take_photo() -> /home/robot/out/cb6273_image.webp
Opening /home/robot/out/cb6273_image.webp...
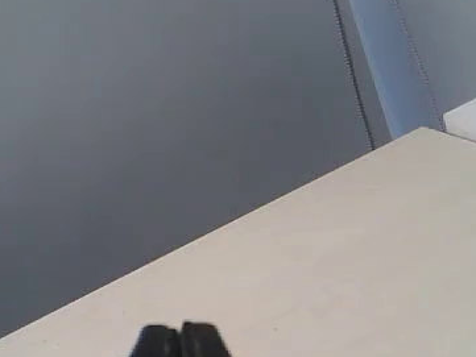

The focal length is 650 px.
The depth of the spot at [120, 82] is 901 millimeters.
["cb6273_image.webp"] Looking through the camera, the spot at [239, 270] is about 614 millimeters away.
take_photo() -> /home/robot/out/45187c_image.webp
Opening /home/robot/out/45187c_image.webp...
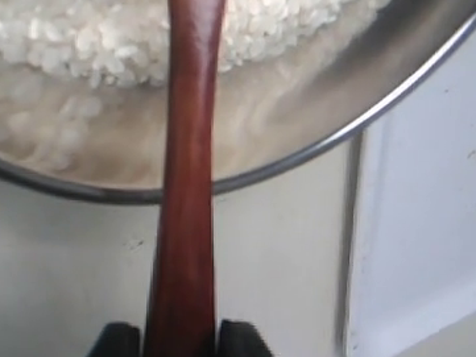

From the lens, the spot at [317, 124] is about 142 millimeters away.
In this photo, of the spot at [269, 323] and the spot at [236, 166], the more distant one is the spot at [269, 323].
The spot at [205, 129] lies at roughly 111 millimeters from the camera.
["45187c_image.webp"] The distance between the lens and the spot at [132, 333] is 108 millimeters.
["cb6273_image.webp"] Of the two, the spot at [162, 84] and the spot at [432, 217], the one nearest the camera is the spot at [432, 217].
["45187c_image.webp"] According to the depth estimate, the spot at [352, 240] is 280 millimeters from the camera.
